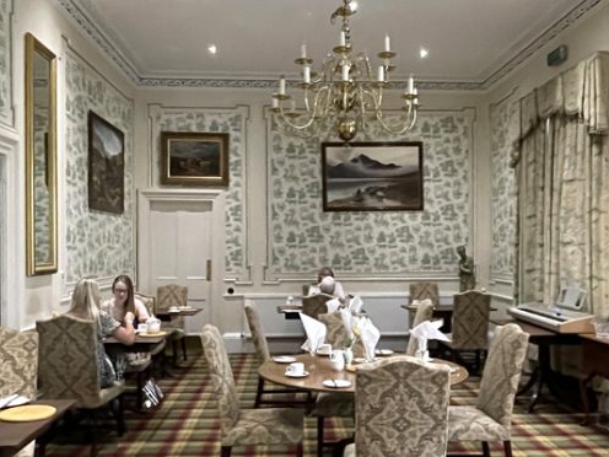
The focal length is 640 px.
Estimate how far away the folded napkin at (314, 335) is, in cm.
462.5
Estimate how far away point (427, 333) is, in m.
3.90
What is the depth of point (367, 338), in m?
4.04
